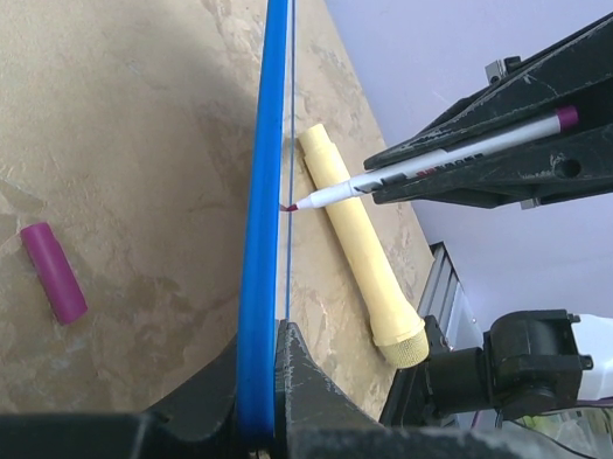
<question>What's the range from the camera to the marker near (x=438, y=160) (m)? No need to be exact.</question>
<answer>~0.20 meters</answer>
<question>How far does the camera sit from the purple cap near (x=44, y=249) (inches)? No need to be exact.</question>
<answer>~7 inches</answer>
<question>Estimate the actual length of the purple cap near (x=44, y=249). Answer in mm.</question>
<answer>~41 millimeters</answer>
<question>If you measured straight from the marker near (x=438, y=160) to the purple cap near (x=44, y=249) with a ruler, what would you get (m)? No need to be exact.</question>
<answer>~0.17 meters</answer>
